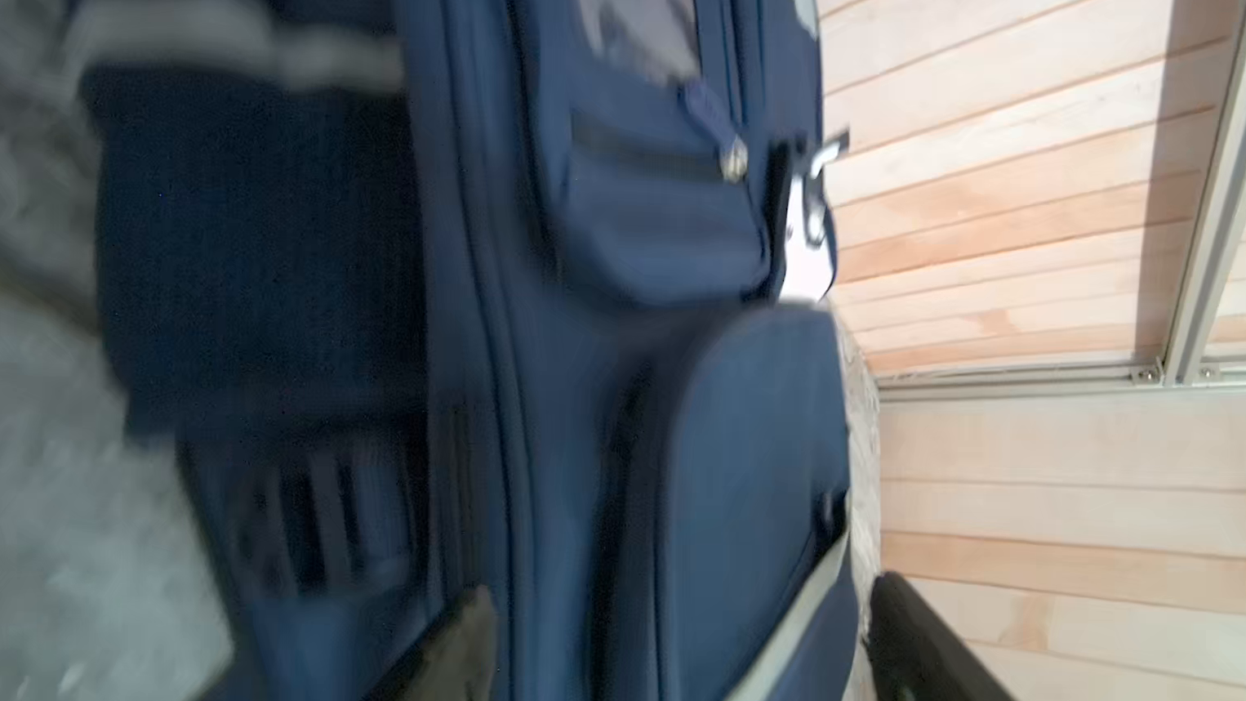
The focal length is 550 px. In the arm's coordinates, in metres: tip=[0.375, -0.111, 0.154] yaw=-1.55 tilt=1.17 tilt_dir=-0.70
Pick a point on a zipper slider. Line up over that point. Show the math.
Zipper slider: at (705, 108)
Going straight down, the gripper lands at: (540, 590)
Gap right in the picture ≈ 0.053 m
Gap up in the picture ≈ 0.132 m
Picture right, in the arm's axes = (cos(yaw), sin(yaw)) = (cos(-1.55), sin(-1.55)) = (0.021, -1.000)
Picture up, in the arm's axes = (-sin(yaw), cos(yaw)) = (1.000, 0.021)
Move = gap right · picture right + gap up · picture up = 0.053 · (0.021, -1.000) + 0.132 · (1.000, 0.021) = (0.133, -0.050) m
Goal = tip + move = (0.375, -0.111) + (0.133, -0.050) = (0.508, -0.161) m
Length of the move = √(0.133² + (-0.050)²) = 0.142 m
Already lined up (within 0.02 m)? 0.142 ≥ 0.02, so no
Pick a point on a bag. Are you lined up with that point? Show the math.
Bag: at (454, 247)
Going straight down, the gripper lands at: (540, 590)
Gap right in the picture ≈ -0.026 m
Gap up in the picture ≈ 0.061 m
Picture right, in the arm's axes = (cos(yaw), sin(yaw)) = (cos(-1.55), sin(-1.55)) = (0.021, -1.000)
Picture up, in the arm's axes = (-sin(yaw), cos(yaw)) = (1.000, 0.021)
Move = gap right · picture right + gap up · picture up = -0.026 · (0.021, -1.000) + 0.061 · (1.000, 0.021) = (0.060, 0.027) m
Goal = tip + move = (0.375, -0.111) + (0.060, 0.027) = (0.435, -0.084) m
Length of the move = √(0.060² + 0.027²) = 0.066 m
Lined up (within 0.02 m)? 0.066 ≥ 0.02, so no
